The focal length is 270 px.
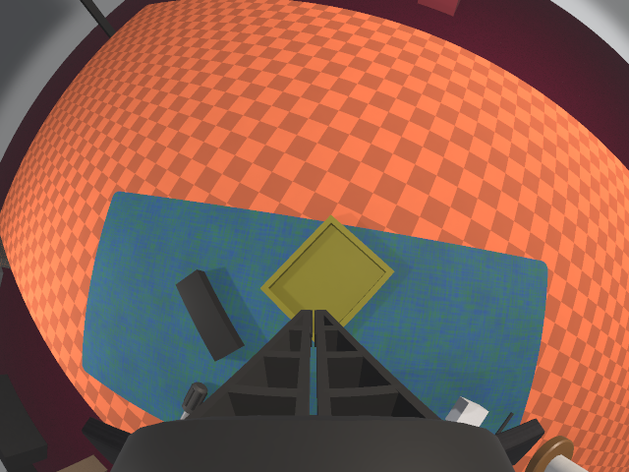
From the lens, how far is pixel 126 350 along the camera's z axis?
0.28 m

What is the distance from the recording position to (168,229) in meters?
0.32

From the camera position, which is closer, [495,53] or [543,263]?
[543,263]

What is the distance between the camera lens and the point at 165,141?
13.91 inches

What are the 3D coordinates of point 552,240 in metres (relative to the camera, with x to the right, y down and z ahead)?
(0.324, 0.006, 0.264)

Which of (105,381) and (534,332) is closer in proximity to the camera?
(534,332)

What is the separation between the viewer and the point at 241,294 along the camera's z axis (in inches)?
11.35

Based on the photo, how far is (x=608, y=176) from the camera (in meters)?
0.27

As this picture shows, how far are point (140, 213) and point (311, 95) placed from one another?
0.30 metres

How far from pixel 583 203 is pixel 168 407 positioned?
670 mm

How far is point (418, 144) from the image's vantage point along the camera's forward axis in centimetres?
31.2

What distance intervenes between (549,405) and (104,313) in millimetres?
646

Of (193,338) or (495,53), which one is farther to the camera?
(495,53)

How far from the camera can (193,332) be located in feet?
0.93

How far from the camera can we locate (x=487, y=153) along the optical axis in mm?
300

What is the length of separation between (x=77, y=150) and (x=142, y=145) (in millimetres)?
222

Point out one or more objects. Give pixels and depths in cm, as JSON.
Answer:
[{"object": "screwdriver", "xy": [194, 398], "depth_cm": 24.5}, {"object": "block", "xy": [208, 315], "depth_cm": 26.8}, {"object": "tray", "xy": [328, 275], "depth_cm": 28.1}]

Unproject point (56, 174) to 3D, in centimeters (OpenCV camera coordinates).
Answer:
(-56.4, -13.4, 38.2)
